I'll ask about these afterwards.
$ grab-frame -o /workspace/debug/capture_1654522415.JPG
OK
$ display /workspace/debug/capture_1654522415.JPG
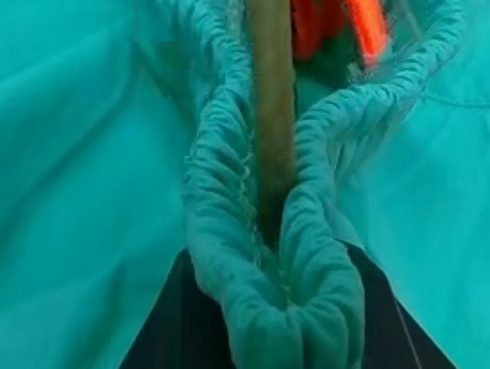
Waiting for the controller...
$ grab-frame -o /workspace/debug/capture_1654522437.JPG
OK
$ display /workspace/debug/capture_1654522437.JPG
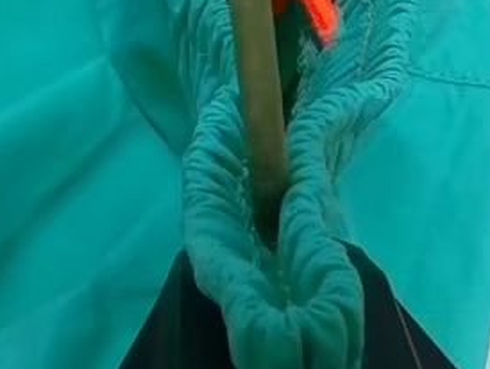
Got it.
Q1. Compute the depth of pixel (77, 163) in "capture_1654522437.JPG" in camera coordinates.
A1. 12.8 cm.

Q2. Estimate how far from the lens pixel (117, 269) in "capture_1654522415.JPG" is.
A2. 11.6 cm.

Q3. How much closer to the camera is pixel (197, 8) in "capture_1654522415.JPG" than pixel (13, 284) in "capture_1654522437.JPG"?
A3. 2.0 cm.

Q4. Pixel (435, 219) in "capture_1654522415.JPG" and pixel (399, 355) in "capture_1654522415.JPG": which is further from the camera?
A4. Pixel (435, 219) in "capture_1654522415.JPG".

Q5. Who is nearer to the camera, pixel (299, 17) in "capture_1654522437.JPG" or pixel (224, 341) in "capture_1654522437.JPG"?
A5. Pixel (224, 341) in "capture_1654522437.JPG".

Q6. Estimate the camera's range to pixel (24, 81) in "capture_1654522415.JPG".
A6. 12.4 cm.

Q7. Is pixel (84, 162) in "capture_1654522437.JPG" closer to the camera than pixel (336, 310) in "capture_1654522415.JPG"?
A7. No.

